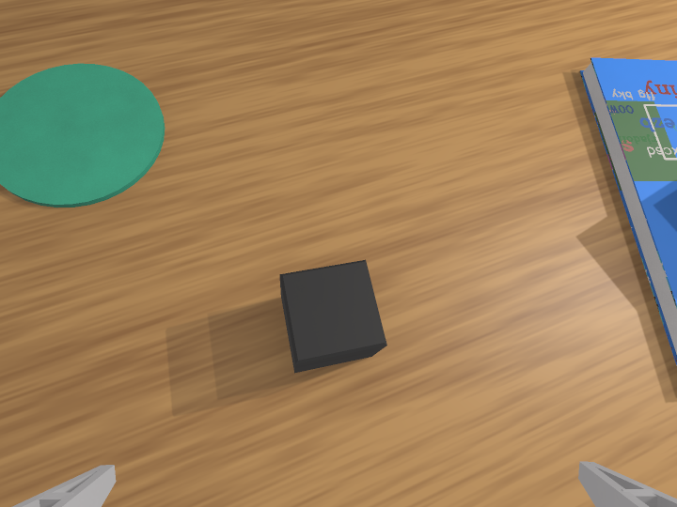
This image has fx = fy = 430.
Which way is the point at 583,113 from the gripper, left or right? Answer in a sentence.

Horizontally, the point at 583,113 is offset from the gripper to the right.

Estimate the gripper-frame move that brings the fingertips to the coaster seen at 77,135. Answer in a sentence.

In gripper coordinates, the offset from the fingertips to the coaster seen at 77,135 is 6.4 inches to the left, 3.7 inches up and 7.2 inches forward.

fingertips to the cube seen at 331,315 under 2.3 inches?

No.

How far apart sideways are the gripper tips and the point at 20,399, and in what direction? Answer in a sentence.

The side-to-side move that centers the gripper on the point at 20,399 is 6.3 inches to the left.

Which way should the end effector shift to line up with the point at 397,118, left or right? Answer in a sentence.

Relative to the end effector, the point at 397,118 falls on the right.

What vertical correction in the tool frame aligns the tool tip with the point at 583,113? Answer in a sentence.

In the tool frame, the up-or-down offset from the tool line to the point at 583,113 is 4.7 inches up.

